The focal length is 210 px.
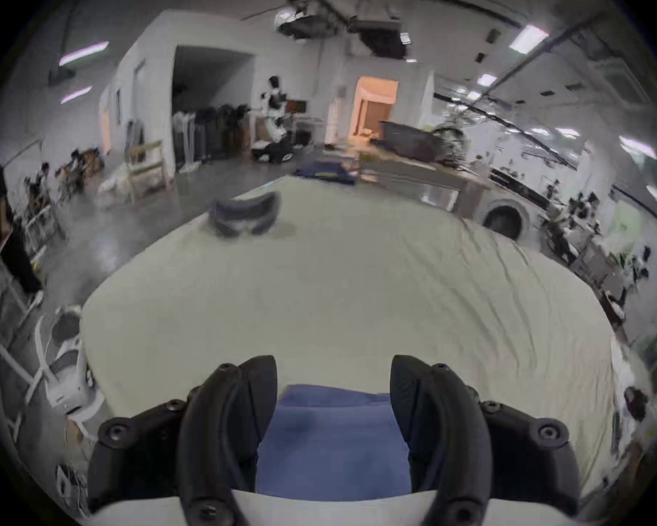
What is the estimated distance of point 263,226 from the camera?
0.456 meters

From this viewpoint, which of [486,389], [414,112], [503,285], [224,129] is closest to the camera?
[486,389]

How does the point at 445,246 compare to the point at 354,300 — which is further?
the point at 445,246

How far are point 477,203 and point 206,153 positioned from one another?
4.449 meters

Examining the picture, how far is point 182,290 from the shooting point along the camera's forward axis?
1.019 ft

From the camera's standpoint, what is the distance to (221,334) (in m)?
0.268

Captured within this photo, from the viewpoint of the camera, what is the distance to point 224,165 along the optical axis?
3.153m

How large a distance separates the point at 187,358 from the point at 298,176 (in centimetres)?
78.0

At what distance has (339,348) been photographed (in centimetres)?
28.5

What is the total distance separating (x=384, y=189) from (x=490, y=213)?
0.963 meters

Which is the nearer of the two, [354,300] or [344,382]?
[344,382]

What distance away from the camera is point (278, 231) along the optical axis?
485 millimetres

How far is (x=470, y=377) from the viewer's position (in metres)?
0.256

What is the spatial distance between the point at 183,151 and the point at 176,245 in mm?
3625

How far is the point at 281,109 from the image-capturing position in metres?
2.858

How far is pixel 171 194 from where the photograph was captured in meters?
2.163

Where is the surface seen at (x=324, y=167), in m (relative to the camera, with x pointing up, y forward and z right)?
(0.433, 0.876, -0.017)

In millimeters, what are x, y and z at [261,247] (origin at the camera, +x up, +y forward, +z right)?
(34, 430, -145)

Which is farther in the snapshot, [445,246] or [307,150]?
[307,150]

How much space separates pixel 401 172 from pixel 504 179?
0.838 m

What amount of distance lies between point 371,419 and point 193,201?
2.608 metres

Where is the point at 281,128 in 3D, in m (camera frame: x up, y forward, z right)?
(2.360, 3.072, -0.830)

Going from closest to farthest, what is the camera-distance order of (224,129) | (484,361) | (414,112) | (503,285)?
(484,361)
(503,285)
(224,129)
(414,112)
